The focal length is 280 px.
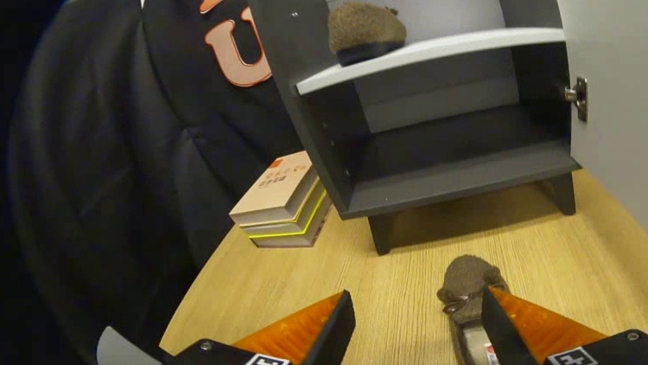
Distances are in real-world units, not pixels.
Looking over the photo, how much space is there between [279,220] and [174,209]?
0.574 m

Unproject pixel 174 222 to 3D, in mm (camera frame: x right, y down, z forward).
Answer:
(-519, 149, 859)

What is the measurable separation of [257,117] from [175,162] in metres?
0.341

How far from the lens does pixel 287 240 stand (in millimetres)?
522

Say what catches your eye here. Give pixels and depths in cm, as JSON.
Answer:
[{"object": "dark grey shoe cabinet", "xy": [457, 173], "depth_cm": 33.3}]

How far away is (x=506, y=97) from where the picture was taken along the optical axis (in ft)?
1.437

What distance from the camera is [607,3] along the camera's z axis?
0.090 m

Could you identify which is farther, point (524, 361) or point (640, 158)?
point (640, 158)

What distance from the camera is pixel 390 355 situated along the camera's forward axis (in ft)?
0.839

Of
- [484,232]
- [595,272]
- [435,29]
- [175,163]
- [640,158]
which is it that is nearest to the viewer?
[640,158]

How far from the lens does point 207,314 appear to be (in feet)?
1.474

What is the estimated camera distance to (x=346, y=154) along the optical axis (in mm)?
395

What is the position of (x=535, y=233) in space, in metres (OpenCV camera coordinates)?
(0.272, 0.081, 0.292)

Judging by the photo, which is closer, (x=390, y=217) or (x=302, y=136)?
(x=302, y=136)

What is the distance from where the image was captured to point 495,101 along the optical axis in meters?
0.451

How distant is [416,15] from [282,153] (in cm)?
60.5

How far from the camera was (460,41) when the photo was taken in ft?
0.813

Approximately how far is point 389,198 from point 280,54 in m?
0.230
